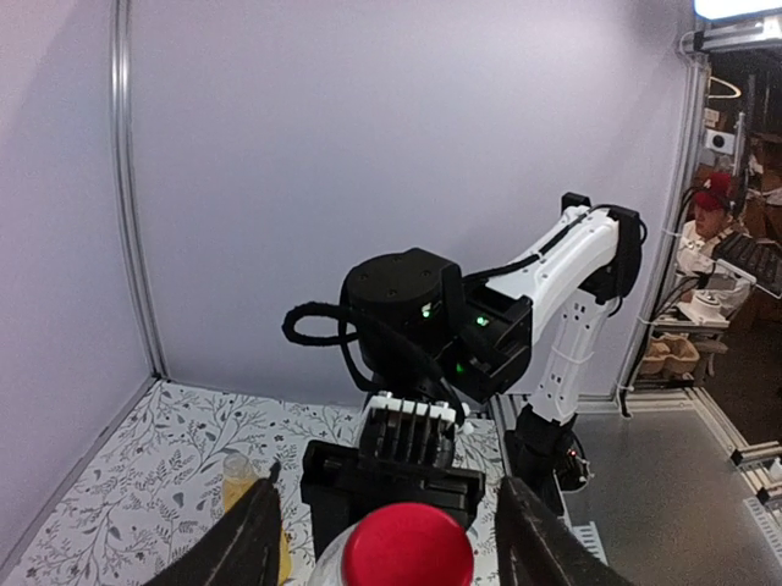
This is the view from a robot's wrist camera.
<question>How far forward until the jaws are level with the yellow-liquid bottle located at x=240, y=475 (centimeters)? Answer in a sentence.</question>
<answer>Projected onto the approach axis, the distance from the fingertips to the yellow-liquid bottle located at x=240, y=475 comes to 18.5 cm.</answer>
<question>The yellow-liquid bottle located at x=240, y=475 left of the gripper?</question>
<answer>yes</answer>
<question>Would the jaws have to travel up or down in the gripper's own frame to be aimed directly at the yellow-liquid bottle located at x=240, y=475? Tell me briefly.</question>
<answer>It's down.</answer>
